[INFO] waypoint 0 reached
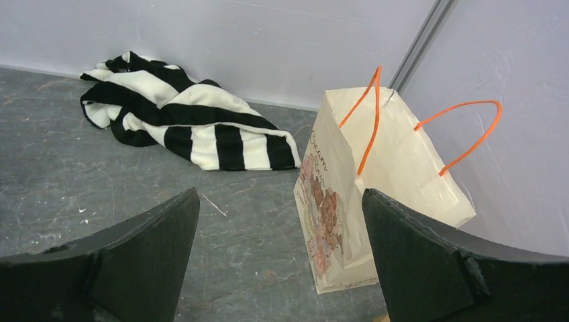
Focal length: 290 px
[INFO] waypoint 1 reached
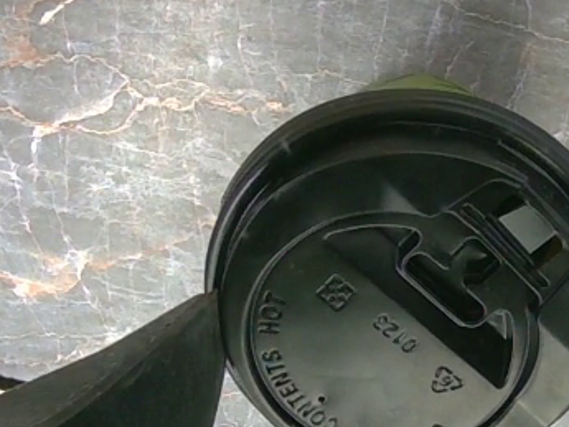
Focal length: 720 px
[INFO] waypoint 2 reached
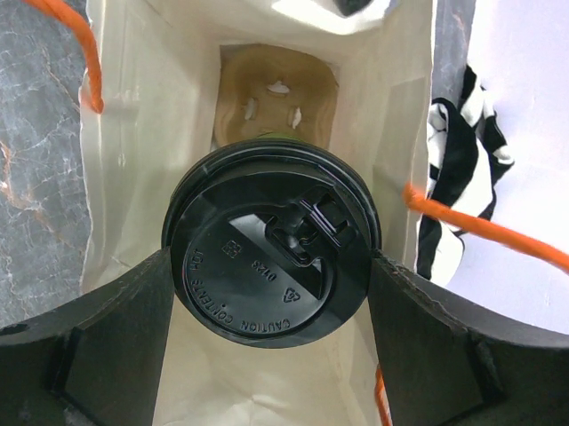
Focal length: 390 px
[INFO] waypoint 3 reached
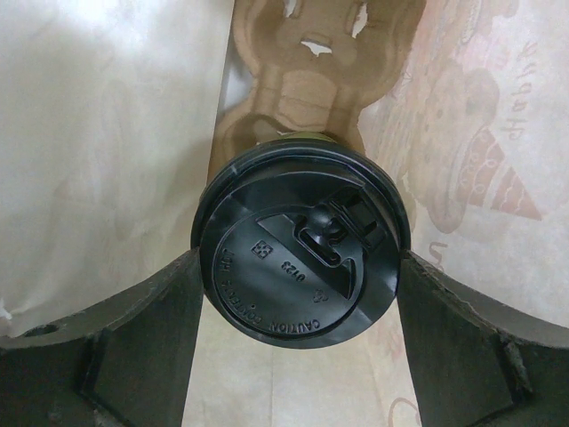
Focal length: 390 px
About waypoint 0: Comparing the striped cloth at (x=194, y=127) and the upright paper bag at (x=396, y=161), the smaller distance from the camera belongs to the upright paper bag.
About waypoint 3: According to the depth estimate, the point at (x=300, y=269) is 14 centimetres from the camera.
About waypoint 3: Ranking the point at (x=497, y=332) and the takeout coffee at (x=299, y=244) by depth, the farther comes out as the takeout coffee at (x=299, y=244).
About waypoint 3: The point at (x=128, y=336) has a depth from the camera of 8 centimetres.
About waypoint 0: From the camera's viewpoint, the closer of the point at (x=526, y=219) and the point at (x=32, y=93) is the point at (x=526, y=219).
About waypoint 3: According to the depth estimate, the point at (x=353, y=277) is 14 centimetres from the camera.
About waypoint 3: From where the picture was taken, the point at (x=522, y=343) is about 6 centimetres away.
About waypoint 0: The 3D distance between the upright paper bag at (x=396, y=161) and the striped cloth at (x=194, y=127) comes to 44 centimetres.
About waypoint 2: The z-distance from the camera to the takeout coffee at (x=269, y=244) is 15 centimetres.
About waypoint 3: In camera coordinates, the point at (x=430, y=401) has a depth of 10 centimetres.
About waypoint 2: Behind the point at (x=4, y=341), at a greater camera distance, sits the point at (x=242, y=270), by 9 centimetres.
